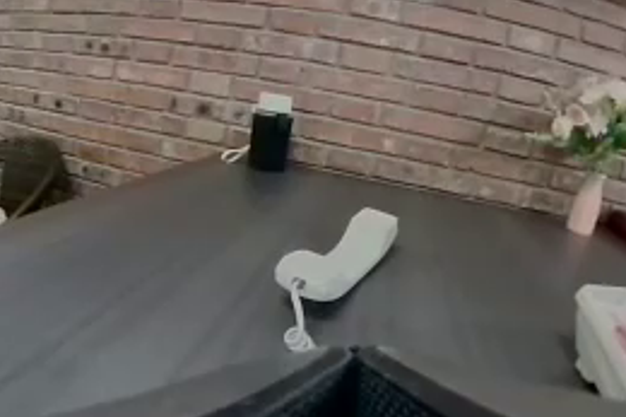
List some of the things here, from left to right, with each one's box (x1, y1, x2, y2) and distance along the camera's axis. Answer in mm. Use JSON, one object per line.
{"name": "white telephone handset", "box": [274, 210, 397, 352], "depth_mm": 268}
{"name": "pink flower vase", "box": [566, 174, 604, 236], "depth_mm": 678}

